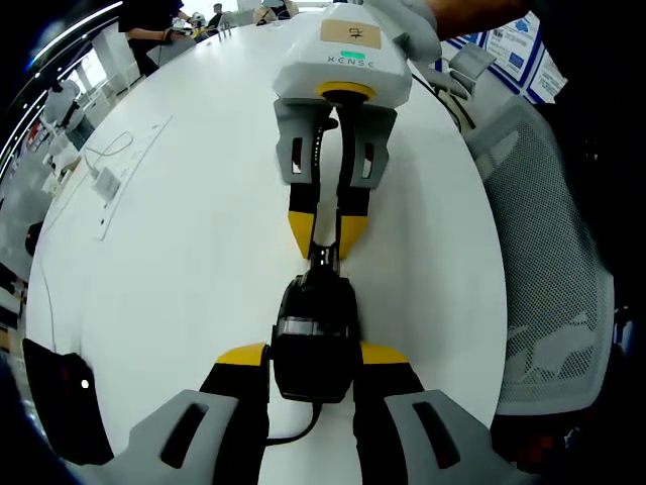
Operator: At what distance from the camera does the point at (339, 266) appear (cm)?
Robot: 20.1
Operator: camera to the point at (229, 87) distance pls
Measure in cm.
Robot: 35.8
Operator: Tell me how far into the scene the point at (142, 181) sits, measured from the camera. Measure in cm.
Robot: 25.5
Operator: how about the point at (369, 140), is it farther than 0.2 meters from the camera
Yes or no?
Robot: no
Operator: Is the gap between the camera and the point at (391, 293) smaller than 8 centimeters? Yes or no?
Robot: no
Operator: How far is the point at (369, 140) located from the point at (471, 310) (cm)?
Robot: 20.4
